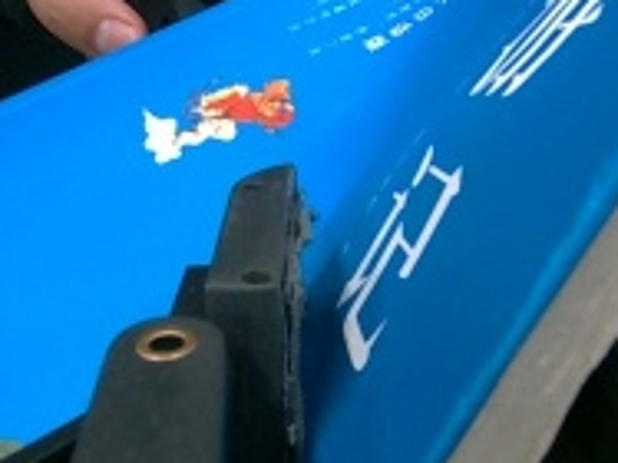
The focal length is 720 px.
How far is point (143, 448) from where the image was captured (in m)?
0.056

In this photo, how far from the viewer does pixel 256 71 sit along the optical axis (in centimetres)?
16.7

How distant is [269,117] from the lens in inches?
6.09

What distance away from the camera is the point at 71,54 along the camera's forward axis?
25.1 centimetres

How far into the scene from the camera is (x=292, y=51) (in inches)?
6.62

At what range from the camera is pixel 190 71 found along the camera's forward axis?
0.569 ft

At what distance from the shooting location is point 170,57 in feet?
0.584

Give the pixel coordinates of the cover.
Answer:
(31, 226)

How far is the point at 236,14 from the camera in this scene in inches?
7.12
